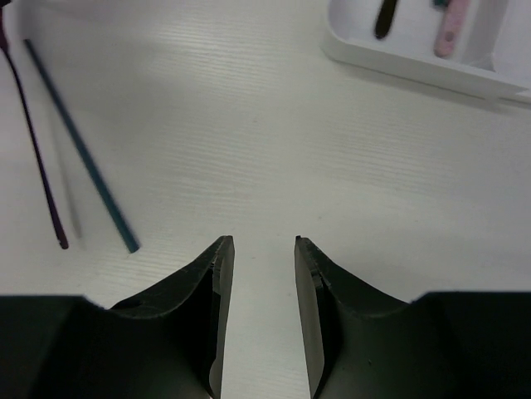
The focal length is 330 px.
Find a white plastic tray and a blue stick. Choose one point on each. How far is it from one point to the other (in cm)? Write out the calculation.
White plastic tray: at (489, 64), depth: about 21.7 cm
Blue stick: at (128, 237), depth: about 26.8 cm
Gap across the image: about 29.0 cm
Depth gap = 26.8 - 21.7 = 5.1 cm
Straight-line distance = sqrt(gap across the image^2 + depth gap^2) = sqrt(29.0^2 + 5.1^2) = 29.4 cm
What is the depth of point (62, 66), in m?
0.25
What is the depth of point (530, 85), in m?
0.20
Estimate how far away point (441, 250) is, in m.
0.26
